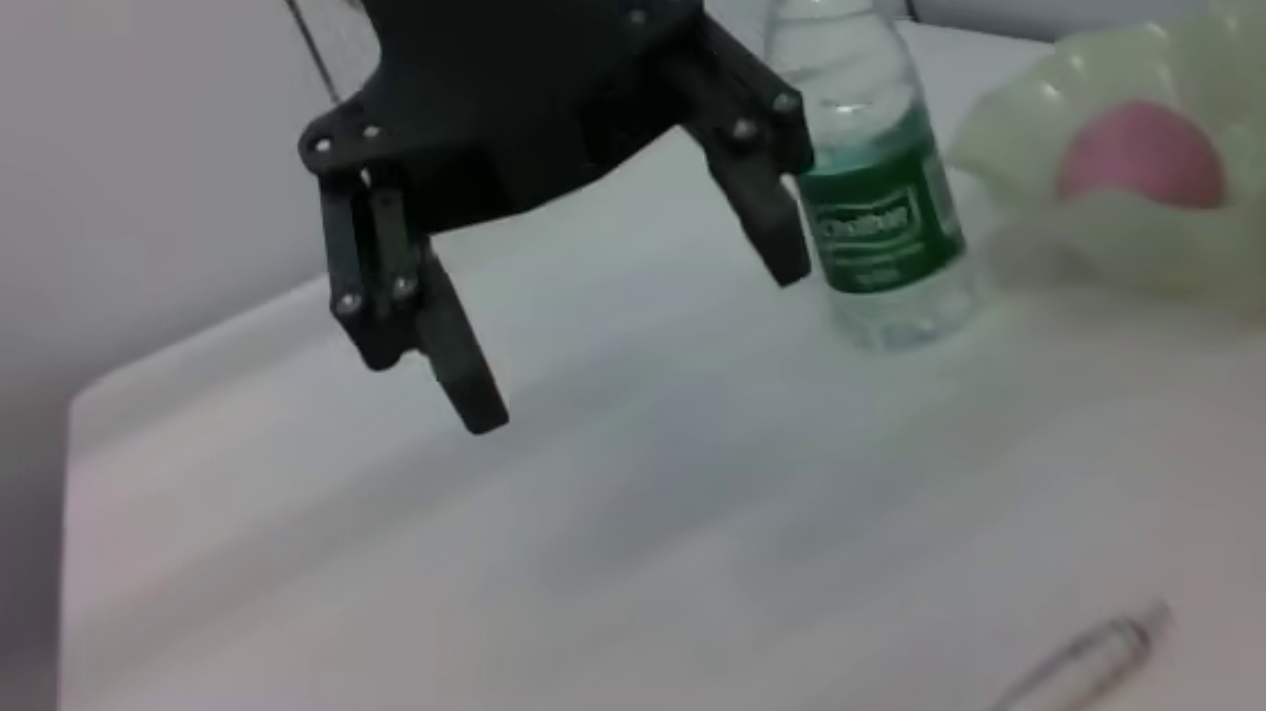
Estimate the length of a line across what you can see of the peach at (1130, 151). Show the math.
Real span ~ 5.8 cm
Edge pixels: (1069, 146), (1218, 159)
Span in pixels = sqrt((1218 - 1069)**2 + (159 - 146)**2) = 150 px
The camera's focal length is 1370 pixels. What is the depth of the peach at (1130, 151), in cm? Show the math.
Distance = focal length * real span / span in pixels = 1370 * 5.8 / 150 = 53.0 cm
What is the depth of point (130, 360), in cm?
86.4
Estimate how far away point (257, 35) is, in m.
0.852
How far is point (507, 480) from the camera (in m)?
0.560
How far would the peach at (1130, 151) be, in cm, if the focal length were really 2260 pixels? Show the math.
Distance = focal length * real span / span in pixels = 2260 * 5.8 / 150 = 87.4 cm
